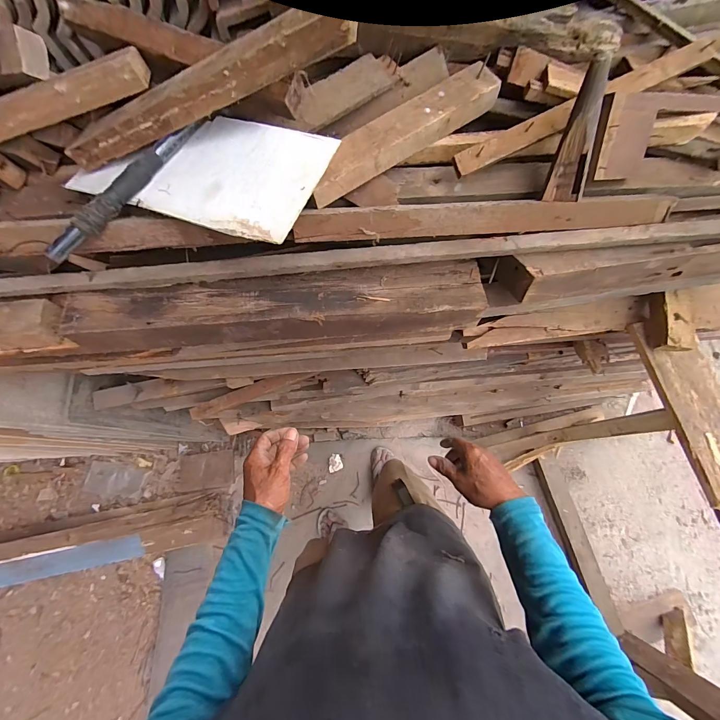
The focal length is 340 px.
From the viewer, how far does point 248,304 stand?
22.55 inches

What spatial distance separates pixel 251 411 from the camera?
1153mm

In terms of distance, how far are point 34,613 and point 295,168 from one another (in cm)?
170.5

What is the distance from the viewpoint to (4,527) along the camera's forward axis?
4.164 ft

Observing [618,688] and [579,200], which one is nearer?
[618,688]

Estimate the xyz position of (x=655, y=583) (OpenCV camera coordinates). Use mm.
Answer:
(1127, 854, 1303)

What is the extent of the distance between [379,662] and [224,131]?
0.64 metres

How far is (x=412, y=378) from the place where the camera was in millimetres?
1004

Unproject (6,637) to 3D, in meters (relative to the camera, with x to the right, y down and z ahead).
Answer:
(-1.201, 0.942, 1.158)

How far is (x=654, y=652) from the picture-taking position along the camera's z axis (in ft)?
3.52

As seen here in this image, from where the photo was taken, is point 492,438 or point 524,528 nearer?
point 524,528

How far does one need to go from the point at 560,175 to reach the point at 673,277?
0.30 metres

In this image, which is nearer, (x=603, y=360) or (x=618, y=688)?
(x=618, y=688)

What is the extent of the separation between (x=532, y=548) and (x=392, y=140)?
59.1 cm

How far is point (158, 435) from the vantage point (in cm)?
112.0

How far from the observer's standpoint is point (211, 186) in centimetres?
46.4

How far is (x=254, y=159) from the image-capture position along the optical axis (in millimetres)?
461

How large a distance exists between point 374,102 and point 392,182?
12.9cm

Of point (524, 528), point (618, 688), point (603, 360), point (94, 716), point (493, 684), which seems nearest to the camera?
point (493, 684)

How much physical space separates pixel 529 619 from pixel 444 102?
0.72m

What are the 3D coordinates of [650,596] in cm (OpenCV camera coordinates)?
(109.6, 89.1, 128.6)

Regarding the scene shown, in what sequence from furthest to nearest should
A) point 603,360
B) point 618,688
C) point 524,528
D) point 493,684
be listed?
point 603,360
point 524,528
point 618,688
point 493,684

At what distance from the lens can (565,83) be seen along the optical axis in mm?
532
